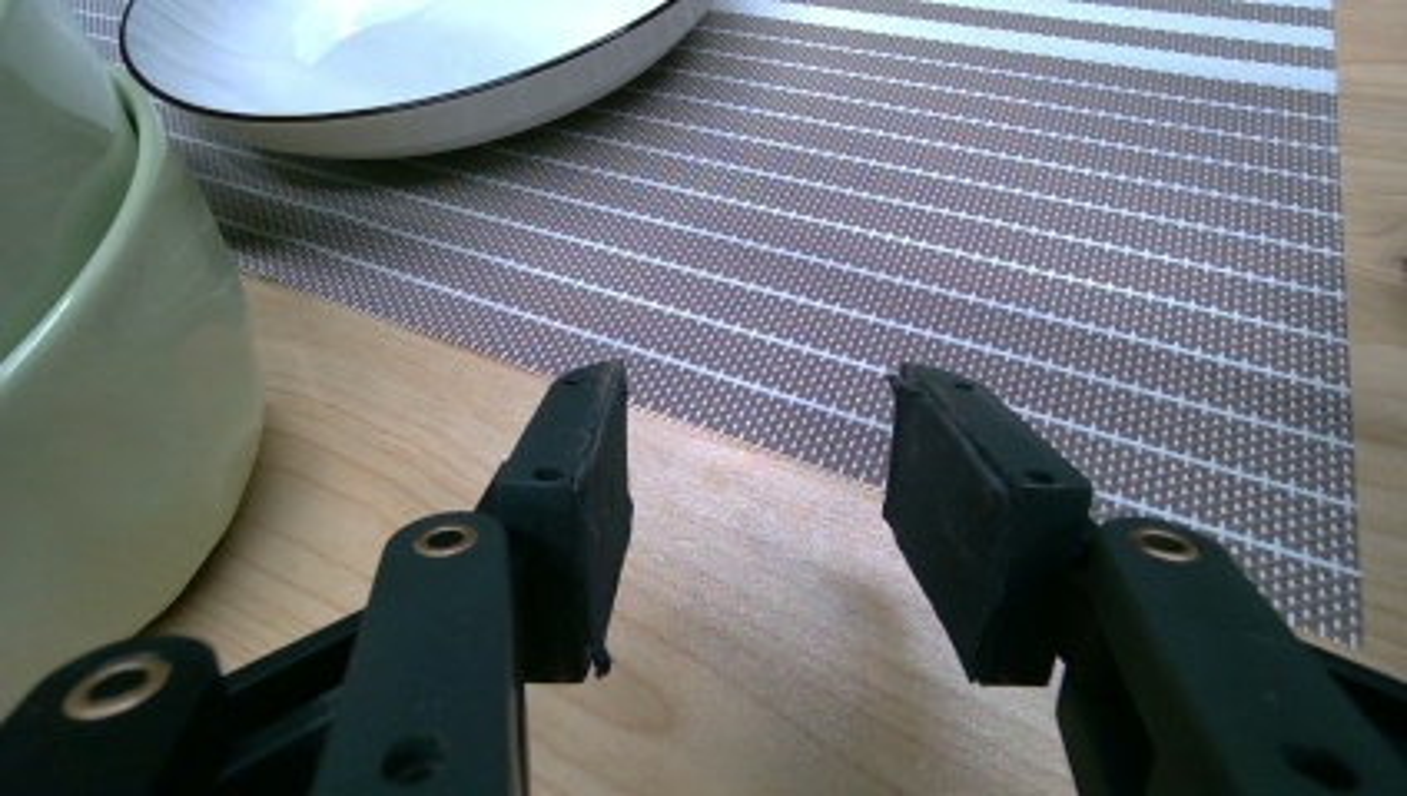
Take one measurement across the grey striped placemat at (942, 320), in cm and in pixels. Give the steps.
Physical size ≈ 20.0 cm
Edges: (389, 320), (1342, 320)
Size in pixels = 1342 − 389 = 953 px
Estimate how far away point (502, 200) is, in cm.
18.8
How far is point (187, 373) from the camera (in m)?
0.10
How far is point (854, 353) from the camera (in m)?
0.15
